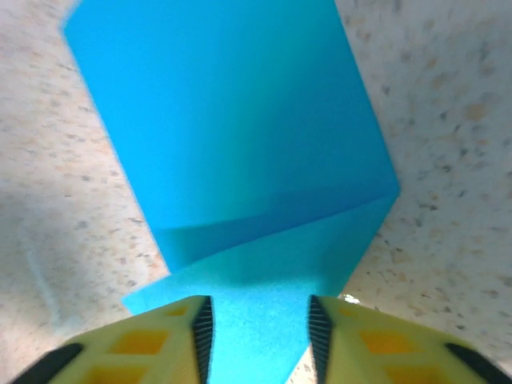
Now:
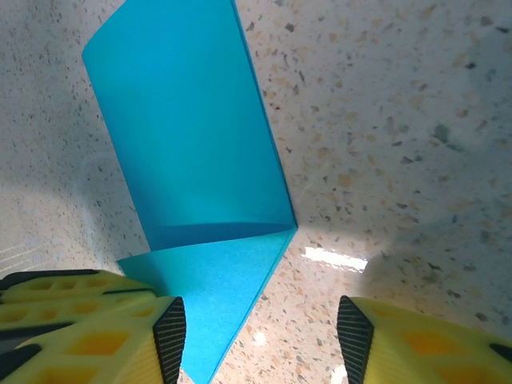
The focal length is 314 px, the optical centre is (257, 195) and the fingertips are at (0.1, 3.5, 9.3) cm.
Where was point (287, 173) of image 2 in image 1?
[383, 121]
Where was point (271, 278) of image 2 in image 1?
[357, 267]
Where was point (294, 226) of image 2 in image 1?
[394, 190]
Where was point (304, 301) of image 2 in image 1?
[408, 289]
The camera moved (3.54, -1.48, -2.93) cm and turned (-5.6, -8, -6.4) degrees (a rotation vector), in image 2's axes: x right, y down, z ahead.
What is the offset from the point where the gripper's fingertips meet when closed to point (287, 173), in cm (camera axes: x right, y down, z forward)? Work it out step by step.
Same point in image 1: (383, 121)
Lens distortion: small
Corrected for the turn = (383, 121) rotated by (5.6, 8, 6.4) degrees = (452, 100)
Parallax in x = 452 - 287 = 165 px
Pixels from centre = 452 - 257 = 195 px
Depth = (focal length · move right - pixels from centre · move ahead) / parallax = (314 · 3.54 - 195 · (-2.93)) / 165 = (1111.56 - (-571.35)) / 165 = 1682.91 / 165 = 10.2 cm
Right of the camera = (x - centre x) · depth / focal length = (287 - 257) · 10.2 / 314 = 1.0 cm
Down from the camera = (y - centre y) · depth / focal length = (173 - 195) · 10.2 / 314 = -0.7 cm
Offset = (right, down, depth) - fingertips = (1.0, -0.7, 10.2) - (0.1, 3.5, 9.3) = (0.9, -4.2, 0.9) cm
Would closing now pinch that exact spot? no
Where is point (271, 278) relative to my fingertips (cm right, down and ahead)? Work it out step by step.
Same point in image 1: (357, 267)
Lens distortion: small
Corrected for the turn = (357, 267) rotated by (5.6, 8, 6.4) degrees = (398, 252)
Parallax in x = 398 - 271 = 127 px
Pixels from centre = 398 - 257 = 141 px
Depth = (focal length · move right - pixels from centre · move ahead) / parallax = (314 · 3.54 - 141 · (-2.93)) / 127 = (1111.56 - (-413.13)) / 127 = 1524.69 / 127 = 12.0 cm
Right of the camera = (x - centre x) · depth / focal length = (271 - 257) · 12.0 / 314 = 0.5 cm
Down from the camera = (y - centre y) · depth / focal length = (278 - 195) · 12.0 / 314 = 3.2 cm
Offset = (right, down, depth) - fingertips = (0.5, 3.2, 12.0) - (0.1, 3.5, 9.3) = (0.4, -0.3, 2.7) cm
Would closing now pinch that exact spot? no
